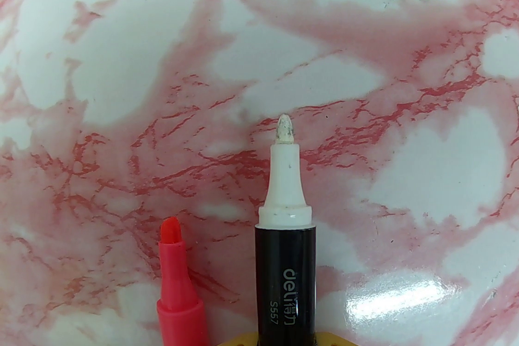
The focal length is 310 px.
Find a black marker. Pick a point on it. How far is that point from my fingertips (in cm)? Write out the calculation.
Where the fingertips would meet: at (270, 336), depth ≈ 9.2 cm
Black marker: at (284, 232), depth ≈ 6.9 cm
Ahead = object depth - fingertip depth = 6.9 - 9.2 = -2.3 cm
Right of the fingertips ≈ 0.5 cm
Down from the fingertips ≈ -3.7 cm
Distance = sqrt(ahead^2 + right^2 + down^2) = sqrt((-2.3)^2 + 0.5^2 + (-3.7)^2) = 4.4 cm
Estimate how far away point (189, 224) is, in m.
0.09
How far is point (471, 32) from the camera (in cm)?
9.4
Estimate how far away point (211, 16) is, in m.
0.09
